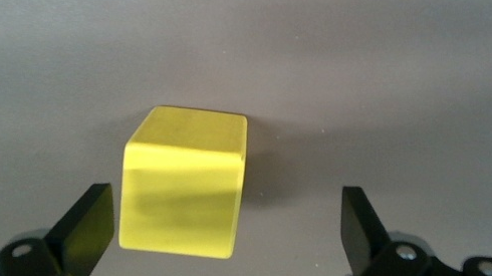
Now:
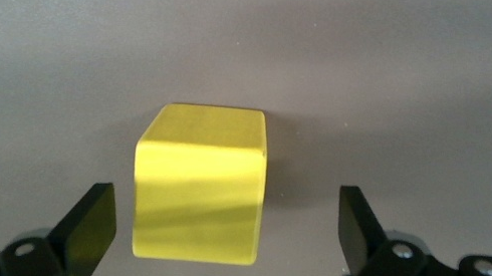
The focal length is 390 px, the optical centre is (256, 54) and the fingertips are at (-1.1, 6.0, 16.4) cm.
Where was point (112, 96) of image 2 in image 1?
[105, 97]
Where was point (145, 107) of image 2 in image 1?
[135, 109]
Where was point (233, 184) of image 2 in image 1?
[213, 184]
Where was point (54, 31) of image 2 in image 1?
[51, 33]
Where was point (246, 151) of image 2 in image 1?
[226, 154]
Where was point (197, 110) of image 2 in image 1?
[183, 114]
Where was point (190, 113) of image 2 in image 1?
[176, 116]
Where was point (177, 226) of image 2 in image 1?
[161, 221]
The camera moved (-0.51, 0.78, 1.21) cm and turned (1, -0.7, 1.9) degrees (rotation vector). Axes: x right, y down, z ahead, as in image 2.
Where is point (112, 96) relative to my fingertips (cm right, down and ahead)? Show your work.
In image 1: (105, 97)
Lens distortion: small
Without the rotation = (105, 97) rotated by (-1, 0.7, -1.9) degrees = (112, 109)
Parallax in y = 109 - 96 = 13 px
Pixels from centre = 109 - 54 = 55 px
Depth = (focal length · move down - pixels from centre · move ahead) / parallax = (390 · 0.78 - 55 · 1.21) / 13 = (304.2 - 66.55) / 13 = 237.65 / 13 = 18.3 cm
Right of the camera = (x - centre x) · depth / focal length = (112 - 256) · 18.3 / 390 = -6.8 cm
Down from the camera = (y - centre y) · depth / focal length = (96 - 54) · 18.3 / 390 = 2.0 cm
Offset = (right, down, depth) - fingertips = (-6.8, 2.0, 18.3) - (-1.1, 6.0, 16.4) = (-5.7, -4.0, 1.9) cm
Between the fingers? no
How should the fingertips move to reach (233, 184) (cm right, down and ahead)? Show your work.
In image 1: (213, 184)
Lens distortion: small, but the point shifts too little to triangulate reliably
Depth by eye ≈ 14.7 cm
Right of the camera = (x - centre x) · depth / focal length = (233 - 256) · 14.7 / 390 = -0.9 cm
Down from the camera = (y - centre y) · depth / focal length = (184 - 54) · 14.7 / 390 = 4.9 cm
Offset = (right, down, depth) - fingertips = (-0.9, 4.9, 14.7) - (-1.1, 6.0, 16.4) = (0.2, -1.1, -1.7) cm
Between the fingers? maybe
